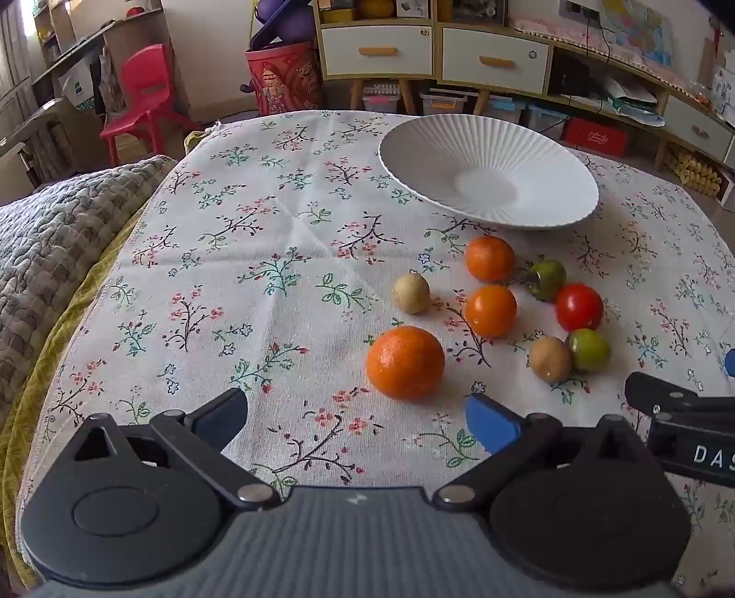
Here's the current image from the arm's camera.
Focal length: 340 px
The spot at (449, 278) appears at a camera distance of 0.246 meters.
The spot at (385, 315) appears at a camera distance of 0.229 meters.
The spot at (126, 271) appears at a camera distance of 0.271 meters.
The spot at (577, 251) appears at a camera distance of 0.253 meters.
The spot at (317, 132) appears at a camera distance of 0.397 meters.
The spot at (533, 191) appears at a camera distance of 0.292 meters.
